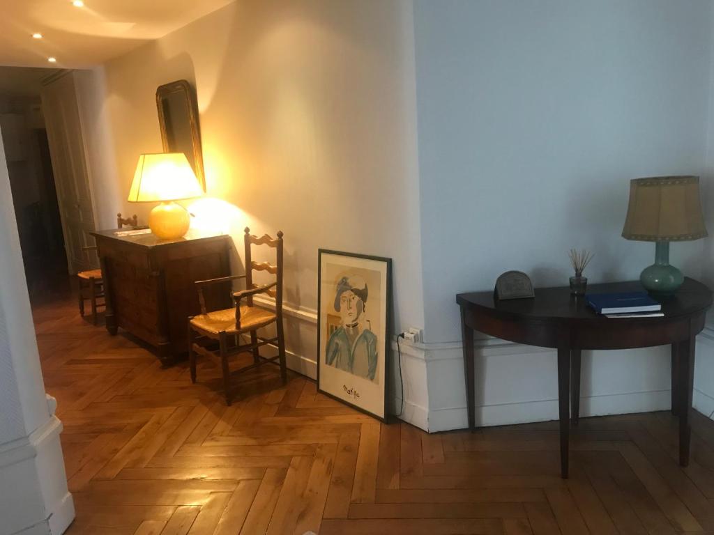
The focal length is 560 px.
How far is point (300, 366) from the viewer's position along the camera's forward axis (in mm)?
3432

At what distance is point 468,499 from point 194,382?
1902 millimetres

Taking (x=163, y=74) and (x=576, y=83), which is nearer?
(x=576, y=83)

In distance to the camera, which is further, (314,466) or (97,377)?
(97,377)

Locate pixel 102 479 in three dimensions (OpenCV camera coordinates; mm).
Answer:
(-1097, 914, 2426)

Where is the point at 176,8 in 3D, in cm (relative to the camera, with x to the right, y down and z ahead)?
(-110, -158, 343)

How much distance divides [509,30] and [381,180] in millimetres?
833

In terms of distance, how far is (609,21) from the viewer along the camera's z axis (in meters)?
2.36

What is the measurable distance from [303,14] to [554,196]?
157 cm

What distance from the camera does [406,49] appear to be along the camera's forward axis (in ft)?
7.80

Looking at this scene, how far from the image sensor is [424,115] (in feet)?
7.80

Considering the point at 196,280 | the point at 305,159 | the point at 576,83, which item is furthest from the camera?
the point at 196,280

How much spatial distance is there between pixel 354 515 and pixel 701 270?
188 centimetres

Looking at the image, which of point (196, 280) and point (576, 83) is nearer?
point (576, 83)

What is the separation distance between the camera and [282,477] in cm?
236

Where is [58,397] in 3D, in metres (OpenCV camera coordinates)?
(-1.76, 0.77, 3.33)

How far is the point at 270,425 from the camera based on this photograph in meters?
2.82

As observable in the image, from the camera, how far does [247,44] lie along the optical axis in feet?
10.8

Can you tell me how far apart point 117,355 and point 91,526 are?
2.01 m

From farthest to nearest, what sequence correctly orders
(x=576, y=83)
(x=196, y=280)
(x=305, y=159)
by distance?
(x=196, y=280), (x=305, y=159), (x=576, y=83)

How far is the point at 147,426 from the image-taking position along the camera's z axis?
289 cm

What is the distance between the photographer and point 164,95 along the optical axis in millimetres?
4160

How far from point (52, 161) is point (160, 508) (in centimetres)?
548
